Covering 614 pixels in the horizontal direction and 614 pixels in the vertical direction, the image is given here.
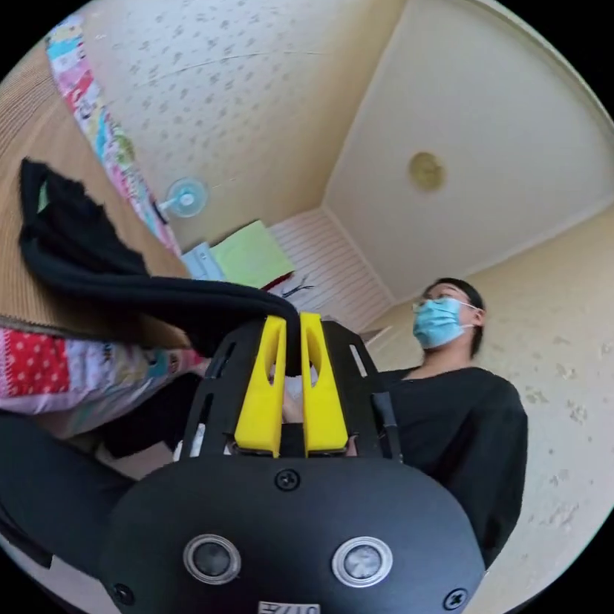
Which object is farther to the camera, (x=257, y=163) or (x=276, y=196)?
(x=276, y=196)

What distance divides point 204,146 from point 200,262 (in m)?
1.330

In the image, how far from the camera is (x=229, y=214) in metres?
2.264

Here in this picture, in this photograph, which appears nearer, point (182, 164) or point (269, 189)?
point (182, 164)

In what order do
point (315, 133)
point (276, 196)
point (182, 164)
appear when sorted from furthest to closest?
1. point (276, 196)
2. point (315, 133)
3. point (182, 164)

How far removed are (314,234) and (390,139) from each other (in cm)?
178.8

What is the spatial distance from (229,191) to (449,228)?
2.353 meters

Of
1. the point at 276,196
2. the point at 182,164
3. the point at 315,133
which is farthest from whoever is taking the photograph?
the point at 276,196

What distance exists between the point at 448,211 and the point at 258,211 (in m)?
2.243

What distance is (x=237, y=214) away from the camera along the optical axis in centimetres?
235.0

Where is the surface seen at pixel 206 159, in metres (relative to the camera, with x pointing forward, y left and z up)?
(1.421, 0.843, 1.275)

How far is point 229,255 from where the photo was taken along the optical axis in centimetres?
251.3

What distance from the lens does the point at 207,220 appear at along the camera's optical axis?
211.5 centimetres

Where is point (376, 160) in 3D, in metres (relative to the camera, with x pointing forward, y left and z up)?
(2.063, -0.834, 1.728)

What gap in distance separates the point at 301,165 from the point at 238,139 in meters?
0.957

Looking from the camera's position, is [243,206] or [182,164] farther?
[243,206]

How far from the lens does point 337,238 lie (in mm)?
3293

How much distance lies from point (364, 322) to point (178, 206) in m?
2.777

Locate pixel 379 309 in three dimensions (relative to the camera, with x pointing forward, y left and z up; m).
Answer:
(3.256, -1.168, -0.042)

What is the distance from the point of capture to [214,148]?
136.2 centimetres

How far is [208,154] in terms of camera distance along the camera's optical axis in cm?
137.6

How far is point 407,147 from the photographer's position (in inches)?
65.26

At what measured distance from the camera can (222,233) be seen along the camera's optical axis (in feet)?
8.179
